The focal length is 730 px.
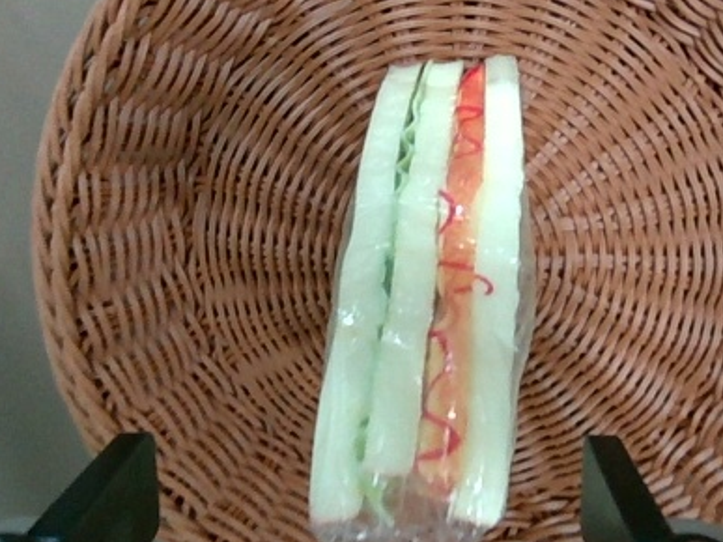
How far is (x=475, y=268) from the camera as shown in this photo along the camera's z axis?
0.657ft

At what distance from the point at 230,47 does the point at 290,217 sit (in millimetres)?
67

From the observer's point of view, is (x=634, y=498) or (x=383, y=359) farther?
(x=383, y=359)

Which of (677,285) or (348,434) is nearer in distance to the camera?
(348,434)

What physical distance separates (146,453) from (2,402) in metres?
0.221

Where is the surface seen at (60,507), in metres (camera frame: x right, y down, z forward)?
(-0.049, 0.038, 0.127)

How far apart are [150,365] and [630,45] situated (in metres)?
0.215

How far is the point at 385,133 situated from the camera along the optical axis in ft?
0.756

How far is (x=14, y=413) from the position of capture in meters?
0.340

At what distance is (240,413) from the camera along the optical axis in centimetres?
30.5

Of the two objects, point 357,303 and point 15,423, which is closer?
point 357,303

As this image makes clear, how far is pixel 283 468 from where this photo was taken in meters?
0.304

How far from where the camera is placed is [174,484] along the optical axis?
0.280 m

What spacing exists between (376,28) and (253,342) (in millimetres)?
132

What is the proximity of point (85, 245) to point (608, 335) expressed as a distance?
0.638 feet

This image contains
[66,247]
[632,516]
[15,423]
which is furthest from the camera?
[15,423]

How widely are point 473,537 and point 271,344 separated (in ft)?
0.454

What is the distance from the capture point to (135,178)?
273mm

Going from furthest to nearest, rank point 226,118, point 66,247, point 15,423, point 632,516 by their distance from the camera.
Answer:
1. point 15,423
2. point 226,118
3. point 66,247
4. point 632,516

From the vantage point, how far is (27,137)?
309 millimetres

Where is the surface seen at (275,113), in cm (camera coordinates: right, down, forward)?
(-3.3, -6.1, 27.8)

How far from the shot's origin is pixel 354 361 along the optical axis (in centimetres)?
19.5

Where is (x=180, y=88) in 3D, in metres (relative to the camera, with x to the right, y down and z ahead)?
(-0.066, -0.067, 0.266)
